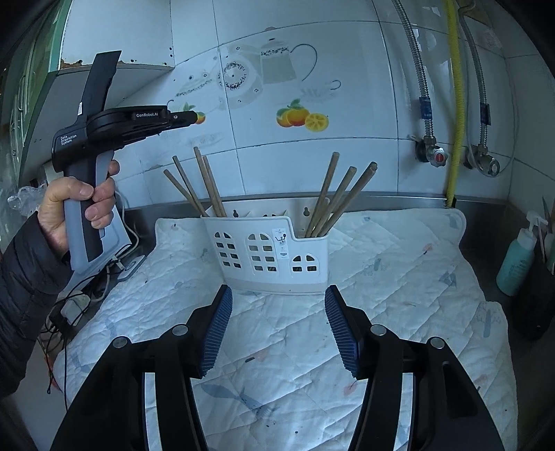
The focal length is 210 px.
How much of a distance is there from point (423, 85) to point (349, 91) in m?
0.140

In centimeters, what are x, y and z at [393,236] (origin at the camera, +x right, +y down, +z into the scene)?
(23.4, 0.1, 38.4)

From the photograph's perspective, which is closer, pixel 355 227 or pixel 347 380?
pixel 347 380

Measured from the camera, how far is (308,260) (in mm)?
308

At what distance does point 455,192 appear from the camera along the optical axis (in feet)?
1.047

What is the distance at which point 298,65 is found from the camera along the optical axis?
0.302m

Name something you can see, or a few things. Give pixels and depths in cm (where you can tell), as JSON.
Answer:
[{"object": "quilted mat", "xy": [381, 277], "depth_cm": 33.7}, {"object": "white plastic caddy", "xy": [273, 250], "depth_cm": 30.8}, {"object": "teal bottle", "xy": [517, 260]}]

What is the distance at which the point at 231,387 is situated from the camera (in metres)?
0.209

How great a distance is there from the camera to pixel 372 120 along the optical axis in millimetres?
322

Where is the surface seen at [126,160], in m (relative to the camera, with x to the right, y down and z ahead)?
(-0.473, -0.239, 0.521)

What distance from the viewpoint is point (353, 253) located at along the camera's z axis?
1.337 ft

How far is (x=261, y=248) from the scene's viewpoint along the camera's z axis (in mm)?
311

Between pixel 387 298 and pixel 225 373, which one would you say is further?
pixel 387 298

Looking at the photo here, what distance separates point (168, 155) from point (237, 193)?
21.8cm

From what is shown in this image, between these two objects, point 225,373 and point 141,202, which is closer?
point 225,373

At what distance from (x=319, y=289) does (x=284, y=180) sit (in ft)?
0.757

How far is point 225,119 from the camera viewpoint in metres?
0.394

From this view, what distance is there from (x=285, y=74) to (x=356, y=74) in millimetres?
133
